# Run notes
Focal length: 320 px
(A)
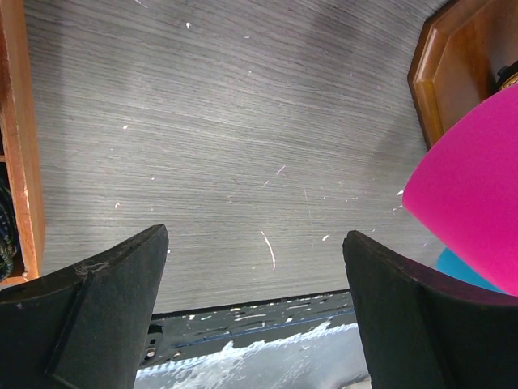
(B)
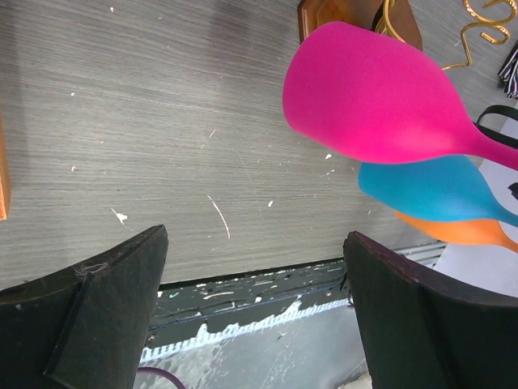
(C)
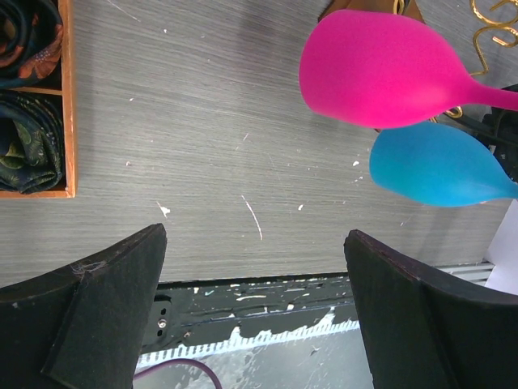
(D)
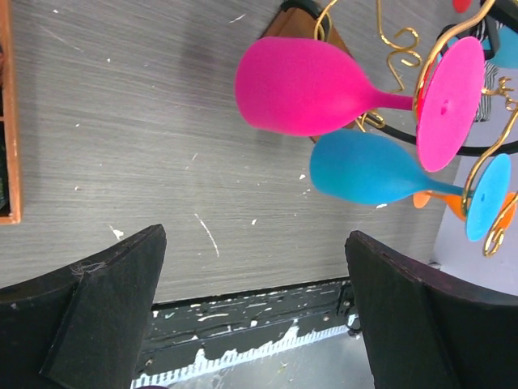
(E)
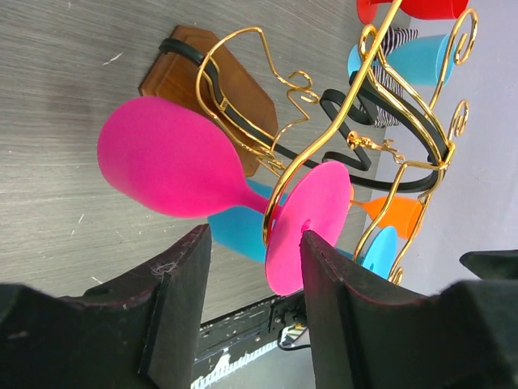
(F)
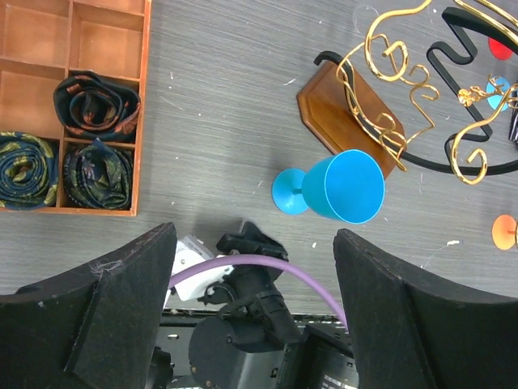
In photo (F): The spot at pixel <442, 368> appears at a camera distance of seven centimetres.
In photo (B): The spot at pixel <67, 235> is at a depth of thirty-one centimetres.
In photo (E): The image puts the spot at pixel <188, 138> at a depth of twenty centimetres.
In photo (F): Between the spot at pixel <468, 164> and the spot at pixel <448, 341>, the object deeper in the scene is the spot at pixel <468, 164>.
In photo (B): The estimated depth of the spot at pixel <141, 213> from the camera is thirty-four centimetres.
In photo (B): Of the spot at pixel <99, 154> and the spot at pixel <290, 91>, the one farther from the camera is the spot at pixel <99, 154>.
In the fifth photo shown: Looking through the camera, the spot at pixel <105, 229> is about thirty-seven centimetres away.
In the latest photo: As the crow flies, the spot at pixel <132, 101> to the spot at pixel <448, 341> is thirty-nine centimetres.
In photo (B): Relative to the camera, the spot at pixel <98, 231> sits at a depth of thirty-two centimetres.
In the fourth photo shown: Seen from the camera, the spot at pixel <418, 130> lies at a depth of seventeen centimetres.
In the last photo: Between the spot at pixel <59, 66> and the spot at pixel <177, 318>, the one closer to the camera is the spot at pixel <59, 66>.
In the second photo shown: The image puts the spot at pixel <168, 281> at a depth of forty centimetres.
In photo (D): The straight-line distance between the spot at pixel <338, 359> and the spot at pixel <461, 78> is sixty-eight centimetres.
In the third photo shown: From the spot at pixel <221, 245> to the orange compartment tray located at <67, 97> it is twenty-five centimetres.
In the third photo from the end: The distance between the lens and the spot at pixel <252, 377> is fifty-six centimetres.
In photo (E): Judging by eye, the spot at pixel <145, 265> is nine centimetres from the camera.
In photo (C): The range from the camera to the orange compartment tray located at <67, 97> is twenty-five centimetres.
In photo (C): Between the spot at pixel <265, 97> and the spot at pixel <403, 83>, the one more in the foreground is the spot at pixel <403, 83>.
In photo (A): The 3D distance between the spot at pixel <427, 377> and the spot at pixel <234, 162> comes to twenty centimetres.
